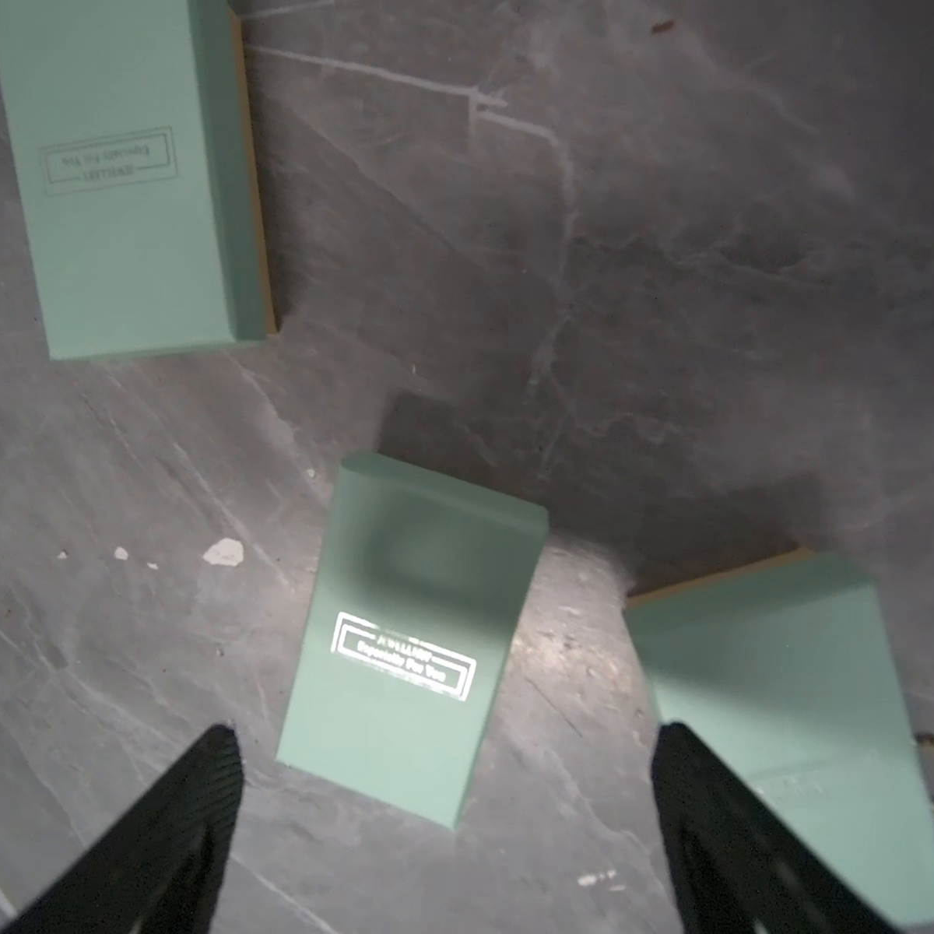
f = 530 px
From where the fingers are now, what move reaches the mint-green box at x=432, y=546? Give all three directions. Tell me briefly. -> Head 0 millimeters to the left, 15 millimeters up and 39 millimeters forward.
